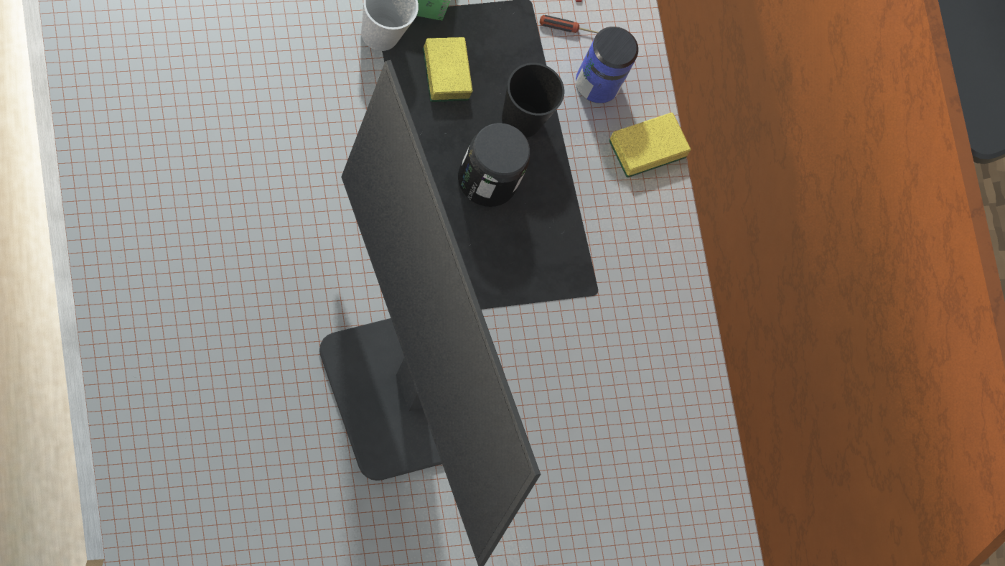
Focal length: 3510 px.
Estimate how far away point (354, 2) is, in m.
5.032
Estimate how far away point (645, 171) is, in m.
5.017
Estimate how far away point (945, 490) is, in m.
4.689
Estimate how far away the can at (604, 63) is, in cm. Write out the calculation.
Physical span ≈ 6.5 cm
Edge pixels: (586, 54), (628, 75)
Span in pixels = √((628 - 586)² + (75 - 54)²) = 47 px
Depth = focal length · physical span / span in pixels = 3510 · 6.5 / 47 = 485.4 cm
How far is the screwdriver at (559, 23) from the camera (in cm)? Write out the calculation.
Physical span ≈ 8.7 cm
Edge pixels: (539, 19), (597, 32)
Span in pixels = √((597 - 539)² + (32 - 19)²) = 59 px
Depth = focal length · physical span / span in pixels = 3510 · 8.7 / 59 = 517.6 cm
